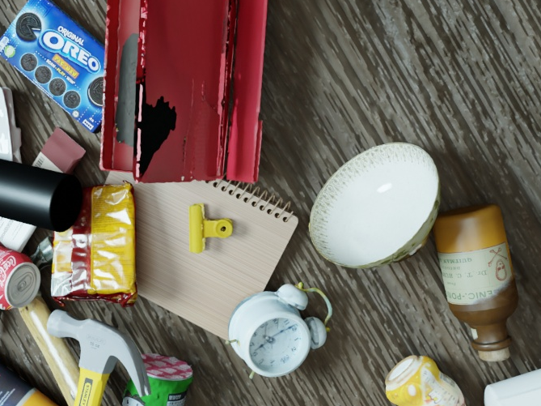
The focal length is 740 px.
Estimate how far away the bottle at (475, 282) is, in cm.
75.7
